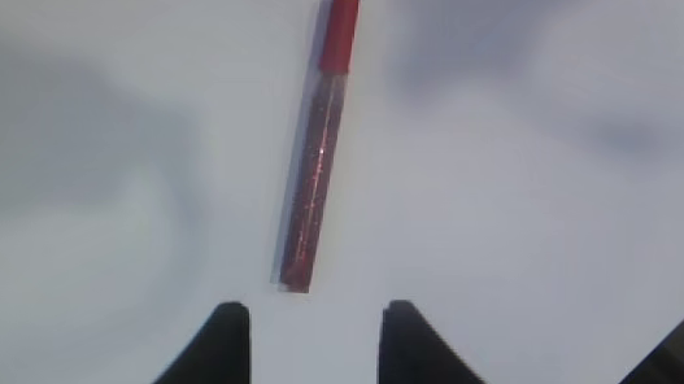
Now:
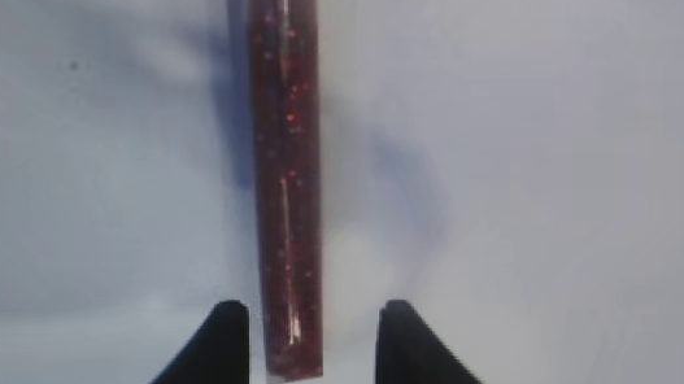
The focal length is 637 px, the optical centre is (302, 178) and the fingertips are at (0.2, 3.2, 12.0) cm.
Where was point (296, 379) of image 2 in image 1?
[294, 291]
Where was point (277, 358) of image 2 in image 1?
[288, 271]
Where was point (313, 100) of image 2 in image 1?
[335, 137]
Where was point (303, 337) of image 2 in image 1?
[304, 261]
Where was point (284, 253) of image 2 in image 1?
[308, 206]
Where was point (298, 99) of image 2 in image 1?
[329, 134]
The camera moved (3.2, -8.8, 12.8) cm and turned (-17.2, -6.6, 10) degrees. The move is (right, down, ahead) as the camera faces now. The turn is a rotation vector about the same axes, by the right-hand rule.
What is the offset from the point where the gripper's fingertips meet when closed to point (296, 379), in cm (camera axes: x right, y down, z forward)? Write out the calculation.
Match in image 1: (294, 291)
Lens distortion: small
With the camera's turn undone = (294, 291) rotated by (17.2, 6.6, -10) degrees = (371, 92)
Shift in y = 92 - 379 = -287 px
Pixels from centre = 92 - 178 = -86 px
Depth = (focal length × move down - pixels from centre × move ahead) / shift = (637 × (-8.8) - (-86) × 12.8) / (-287) = (-5605.6 - (-1100.8)) / (-287) = -4504.8 / (-287) = 15.7 cm
Right of the camera = (x - centre x) × depth / focal length = (296 - 302) × 15.7 / 637 = -0.1 cm
Down from the camera = (y - centre y) × depth / focal length = (379 - 178) × 15.7 / 637 = 5.0 cm
From the fingertips = (right, down, depth) - fingertips = (-0.1, 5.0, 15.7) - (0.2, 3.2, 12.0) = (-0.3, 1.8, 3.7) cm
If I closed now, would that point be between the fingertips? no
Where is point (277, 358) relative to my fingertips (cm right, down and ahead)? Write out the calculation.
Match in image 1: (288, 271)
Lens distortion: small
With the camera's turn undone = (288, 271) rotated by (17.2, 6.6, -10) degrees = (361, 74)
Shift in y = 74 - 358 = -284 px
Pixels from centre = 74 - 178 = -104 px
Depth = (focal length × move down - pixels from centre × move ahead) / shift = (637 × (-8.8) - (-104) × 12.8) / (-284) = (-5605.6 - (-1331.2)) / (-284) = -4274.4 / (-284) = 15.1 cm
Right of the camera = (x - centre x) × depth / focal length = (277 - 302) × 15.1 / 637 = -0.6 cm
Down from the camera = (y - centre y) × depth / focal length = (358 - 178) × 15.1 / 637 = 4.3 cm
From the fingertips = (right, down, depth) - fingertips = (-0.6, 4.3, 15.1) - (0.2, 3.2, 12.0) = (-0.8, 1.1, 3.1) cm
If I closed now, would that point be between the fingertips? no
